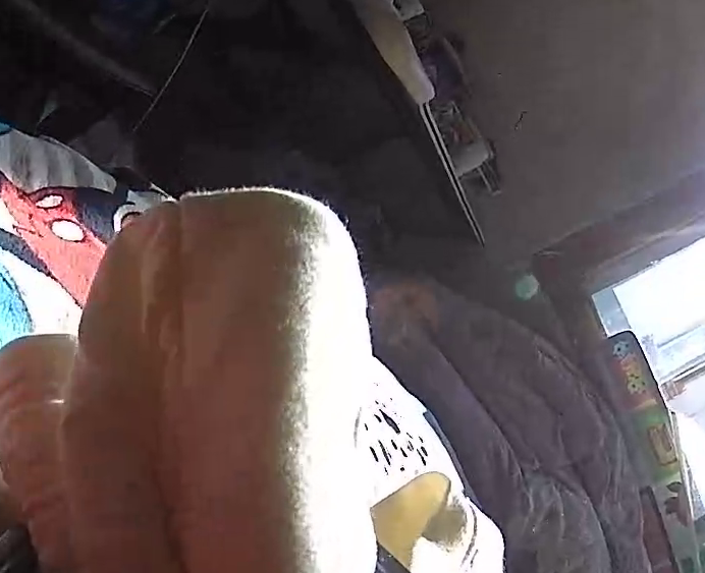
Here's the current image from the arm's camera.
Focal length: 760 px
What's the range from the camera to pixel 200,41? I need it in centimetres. Close to 97.6 cm.
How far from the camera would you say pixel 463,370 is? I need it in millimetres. 1410 mm, roughly.
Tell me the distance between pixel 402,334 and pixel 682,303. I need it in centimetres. Somewhere around 74.7 cm.
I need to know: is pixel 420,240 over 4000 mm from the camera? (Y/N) N.
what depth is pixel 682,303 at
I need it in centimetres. It's 166.6 cm away.
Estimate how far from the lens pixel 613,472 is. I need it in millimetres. It's about 1446 mm away.
